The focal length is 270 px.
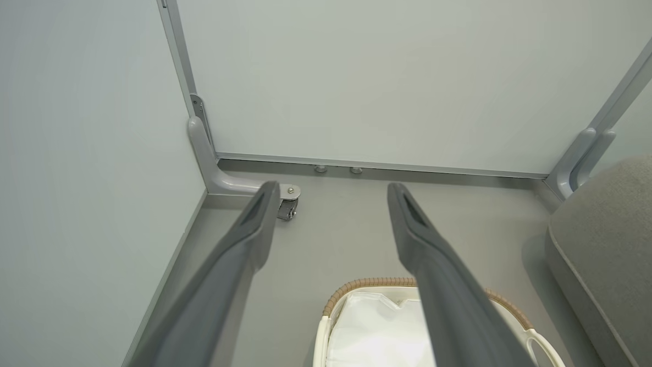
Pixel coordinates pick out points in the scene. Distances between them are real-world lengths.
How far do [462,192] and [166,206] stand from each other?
733 mm

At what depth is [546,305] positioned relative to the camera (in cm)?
53.8

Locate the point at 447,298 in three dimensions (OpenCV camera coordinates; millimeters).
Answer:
(29, 27, 63)

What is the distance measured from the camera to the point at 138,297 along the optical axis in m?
0.38

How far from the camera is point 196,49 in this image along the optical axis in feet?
1.67

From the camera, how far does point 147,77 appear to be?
0.35m

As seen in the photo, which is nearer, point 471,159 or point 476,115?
point 476,115

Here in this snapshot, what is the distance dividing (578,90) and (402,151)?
40.6cm

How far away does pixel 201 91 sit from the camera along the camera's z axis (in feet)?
1.87

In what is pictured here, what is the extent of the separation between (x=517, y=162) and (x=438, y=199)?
0.23m

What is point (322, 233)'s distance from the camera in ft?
2.06

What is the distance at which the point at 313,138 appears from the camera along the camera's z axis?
657 mm

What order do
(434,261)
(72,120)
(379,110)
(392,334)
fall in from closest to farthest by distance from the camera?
(434,261), (72,120), (392,334), (379,110)

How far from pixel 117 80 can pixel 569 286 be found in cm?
79.1

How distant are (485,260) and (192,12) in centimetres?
78.7

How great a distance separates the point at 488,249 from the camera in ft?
2.06

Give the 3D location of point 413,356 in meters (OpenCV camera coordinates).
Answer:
(0.134, 0.265, 0.412)

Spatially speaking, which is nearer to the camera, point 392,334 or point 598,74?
point 392,334

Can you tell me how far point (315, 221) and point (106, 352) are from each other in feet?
1.41

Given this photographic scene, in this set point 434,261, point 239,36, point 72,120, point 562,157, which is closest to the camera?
point 434,261

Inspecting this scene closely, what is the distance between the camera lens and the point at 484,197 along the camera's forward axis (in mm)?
760

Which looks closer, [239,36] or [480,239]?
[239,36]

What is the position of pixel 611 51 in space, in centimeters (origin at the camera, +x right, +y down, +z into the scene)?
(59.3, -27.2, 51.1)
